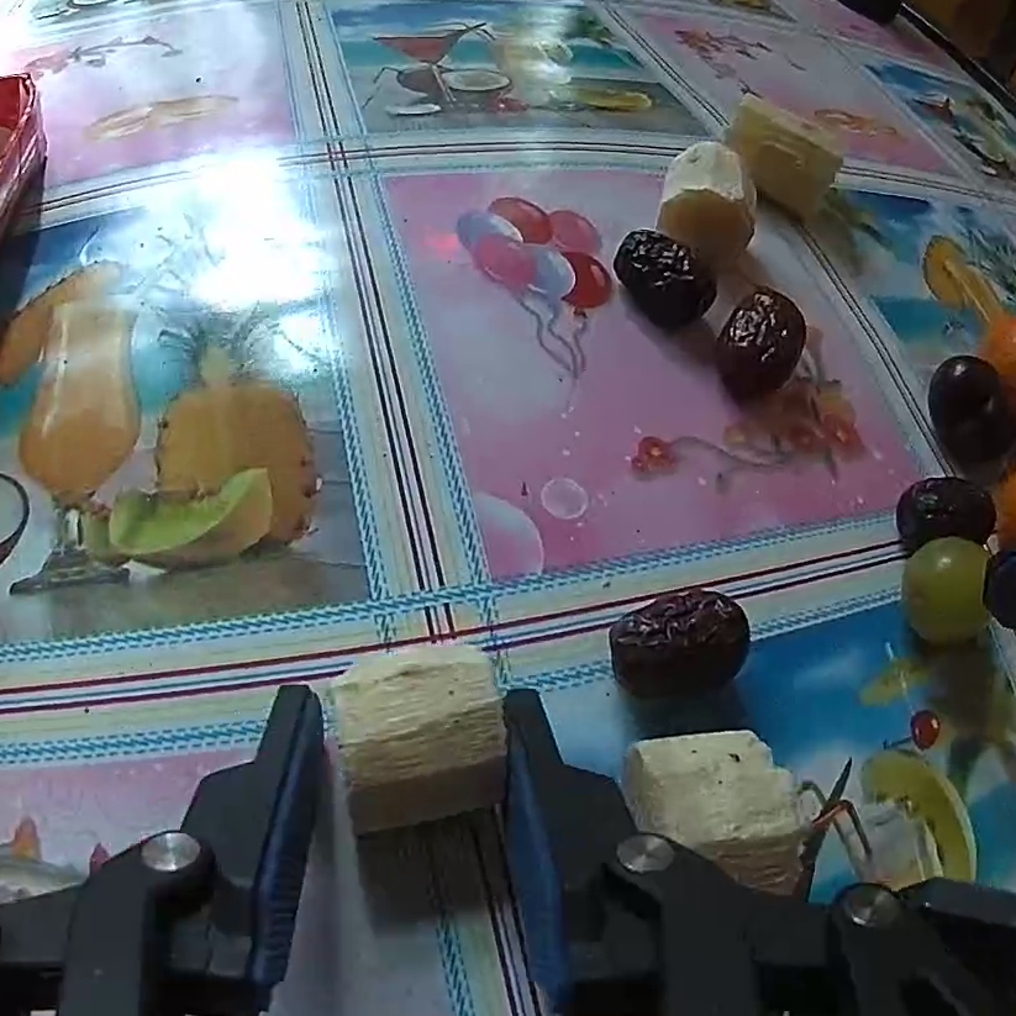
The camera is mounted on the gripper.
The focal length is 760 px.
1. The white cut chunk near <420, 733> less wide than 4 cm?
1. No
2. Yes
2
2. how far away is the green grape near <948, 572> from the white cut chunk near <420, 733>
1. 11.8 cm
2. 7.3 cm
1
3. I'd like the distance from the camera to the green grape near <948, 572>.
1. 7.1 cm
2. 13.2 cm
2
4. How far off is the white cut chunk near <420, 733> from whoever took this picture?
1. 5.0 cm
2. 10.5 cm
2
